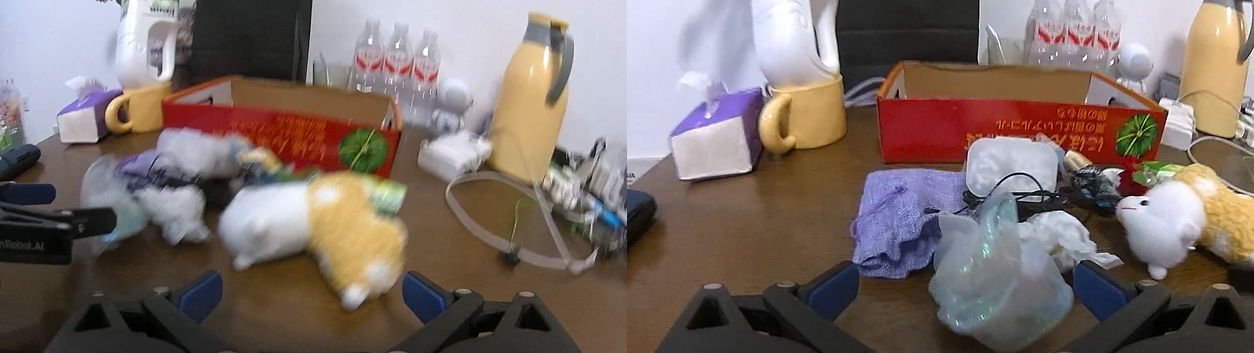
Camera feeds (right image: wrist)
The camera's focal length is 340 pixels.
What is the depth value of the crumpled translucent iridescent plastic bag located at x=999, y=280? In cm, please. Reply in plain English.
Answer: In this image, the depth of the crumpled translucent iridescent plastic bag located at x=999, y=280 is roughly 15.4 centimeters.
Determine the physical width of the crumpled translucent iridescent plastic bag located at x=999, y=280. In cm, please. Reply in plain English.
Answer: The span of the crumpled translucent iridescent plastic bag located at x=999, y=280 from edge to edge is 6.4 centimeters.
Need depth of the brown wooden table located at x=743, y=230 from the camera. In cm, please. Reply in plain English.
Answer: Judging by eye, the brown wooden table located at x=743, y=230 is 23.9 centimeters from the camera.
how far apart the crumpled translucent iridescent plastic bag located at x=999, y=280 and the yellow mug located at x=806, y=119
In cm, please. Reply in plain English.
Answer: The Euclidean distance from the crumpled translucent iridescent plastic bag located at x=999, y=280 to the yellow mug located at x=806, y=119 measures 31.6 centimeters.
